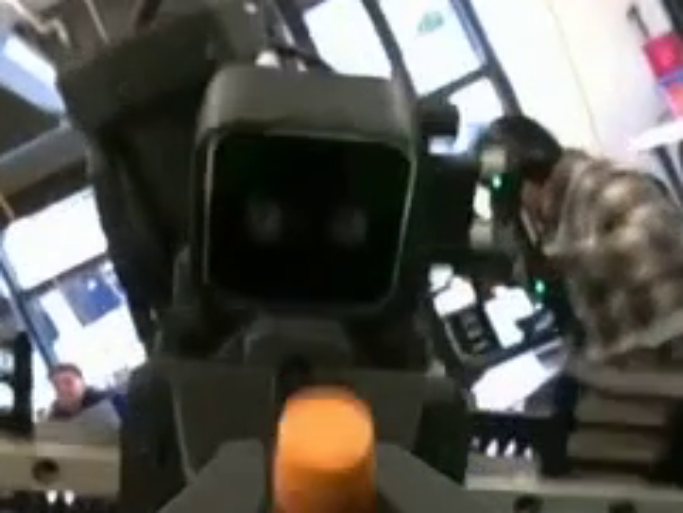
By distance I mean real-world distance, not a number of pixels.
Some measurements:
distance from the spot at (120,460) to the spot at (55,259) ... 4.18 meters
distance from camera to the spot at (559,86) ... 4.47 meters
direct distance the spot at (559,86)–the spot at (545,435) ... 4.44 meters
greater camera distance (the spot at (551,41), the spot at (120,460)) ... the spot at (551,41)
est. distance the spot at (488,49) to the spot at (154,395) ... 4.48 meters
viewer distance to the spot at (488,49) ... 4.50 meters
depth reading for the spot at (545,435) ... 0.21 meters
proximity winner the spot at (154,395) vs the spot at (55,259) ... the spot at (154,395)
